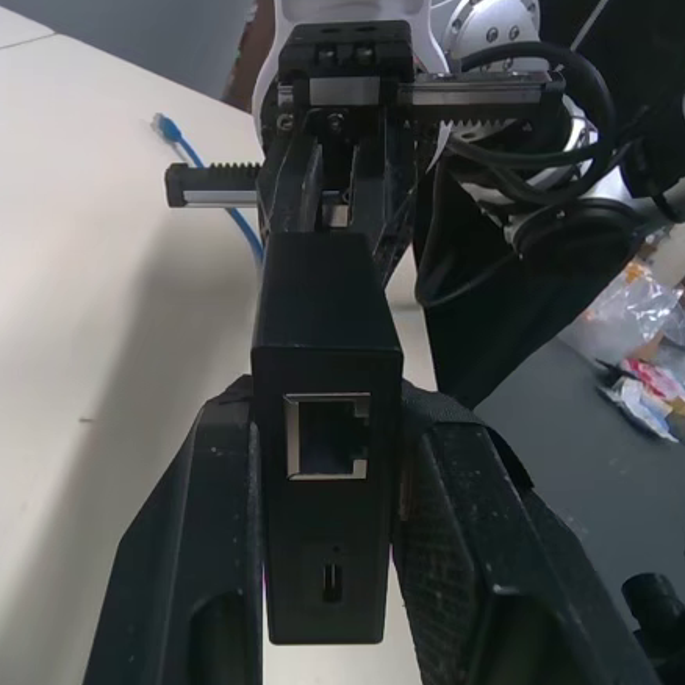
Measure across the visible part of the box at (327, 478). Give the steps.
True size ≈ 6.8 cm
Edges: (327, 233), (327, 641)
Size in the image = 641 - 233 = 408 px
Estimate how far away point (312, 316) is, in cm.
8.6
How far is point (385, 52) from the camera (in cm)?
17.0
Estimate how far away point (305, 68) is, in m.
0.173
